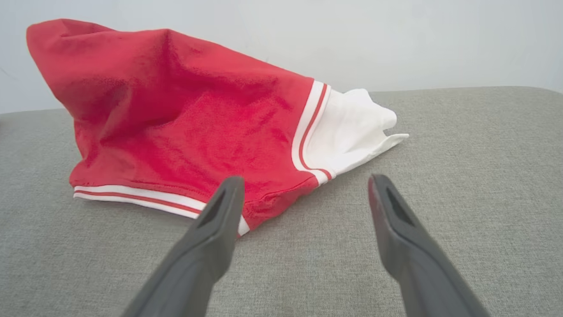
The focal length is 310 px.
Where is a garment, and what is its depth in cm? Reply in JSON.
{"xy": [176, 101], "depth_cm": 25.7}
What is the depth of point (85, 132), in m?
0.27
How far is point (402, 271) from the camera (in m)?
0.08
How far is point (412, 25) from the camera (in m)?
0.56
